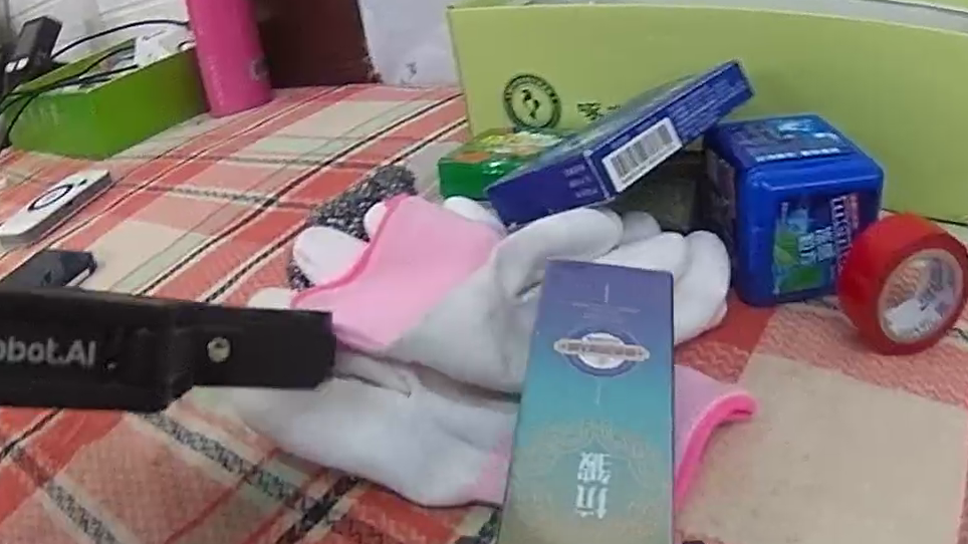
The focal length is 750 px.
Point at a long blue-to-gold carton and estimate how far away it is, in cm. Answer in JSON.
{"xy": [593, 428], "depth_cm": 14.9}
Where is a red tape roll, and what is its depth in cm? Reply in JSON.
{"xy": [905, 282], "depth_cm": 22.7}
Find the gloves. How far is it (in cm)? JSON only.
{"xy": [478, 287], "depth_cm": 21.4}
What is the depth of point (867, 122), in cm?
29.1
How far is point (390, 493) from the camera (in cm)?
20.8
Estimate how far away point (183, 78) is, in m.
0.603
